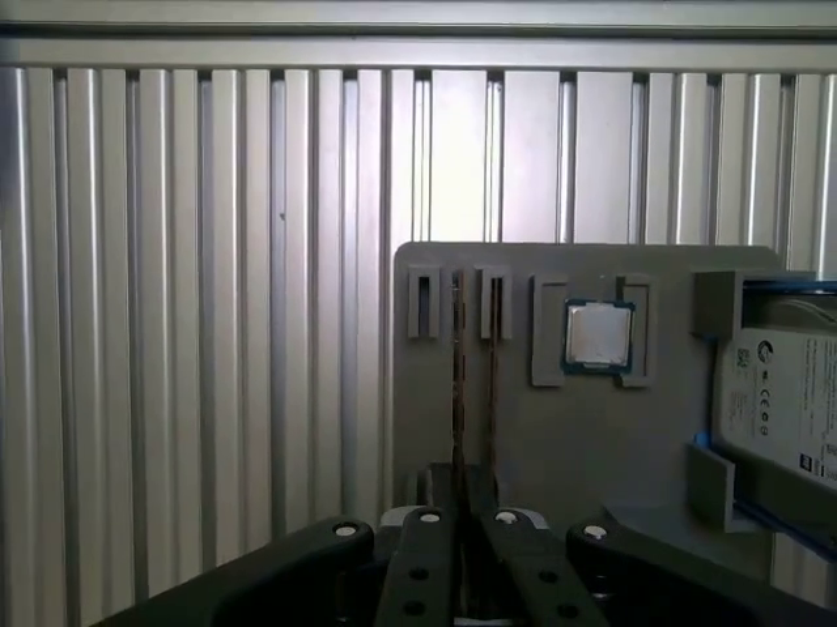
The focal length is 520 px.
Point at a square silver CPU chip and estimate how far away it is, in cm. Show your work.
Position in the image: (597, 340)
Edges: (596, 373), (600, 302)
Size in pixels = √((600 - 596)² + (373 - 302)²) = 71 px
True size ≈ 3.7 cm
Depth = focal length · true size / size in pixels = 520 · 3.7 / 71 = 27.1 cm
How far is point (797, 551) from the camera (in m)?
0.290
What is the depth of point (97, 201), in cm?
28.3
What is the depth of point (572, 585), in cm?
8.6
